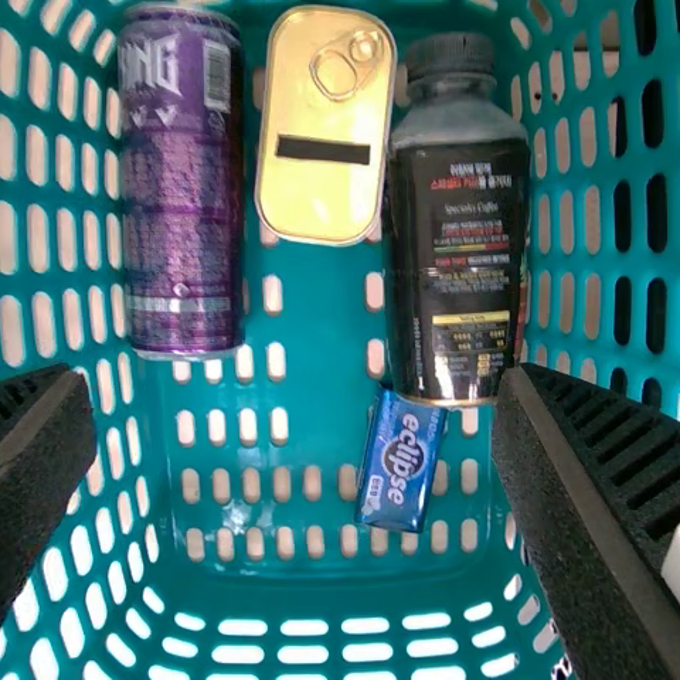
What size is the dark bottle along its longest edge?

165 mm

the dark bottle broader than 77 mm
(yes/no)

no

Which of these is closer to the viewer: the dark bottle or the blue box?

the dark bottle

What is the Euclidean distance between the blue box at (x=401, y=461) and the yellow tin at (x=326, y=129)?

172 mm

